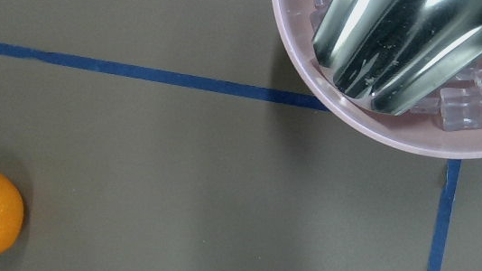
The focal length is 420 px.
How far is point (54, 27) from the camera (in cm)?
34.5
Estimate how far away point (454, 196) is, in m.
0.318
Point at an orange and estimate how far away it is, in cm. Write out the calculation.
Location: (8, 204)
Edge pixels: (9, 180), (9, 247)
Size in the image = 247 - 180 = 67 px
Real size ≈ 5.4 cm
Distance from the camera = focal length × real size / size in the image = 420 × 5.4 / 67 = 33.9 cm
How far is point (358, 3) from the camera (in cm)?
24.8
